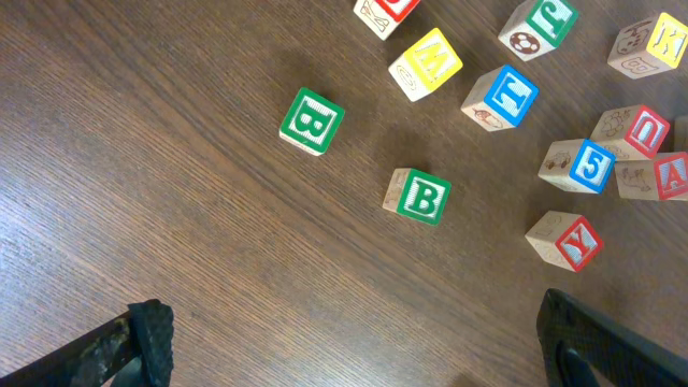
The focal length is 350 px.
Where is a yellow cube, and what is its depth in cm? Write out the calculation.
Pixel: (427, 62)
Edges: (400, 86), (451, 45)
Span in pixels = sqrt((451 - 400)^2 + (86 - 45)^2) = 65 px
Real span: about 4.1 cm
Depth = focal length * real span / span in pixels = 350 * 4.1 / 65 = 22.1 cm
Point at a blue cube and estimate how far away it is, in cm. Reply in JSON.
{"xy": [502, 97], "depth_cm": 22.5}
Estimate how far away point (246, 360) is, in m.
0.24
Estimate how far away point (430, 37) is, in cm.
21.4
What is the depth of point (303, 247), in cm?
23.9
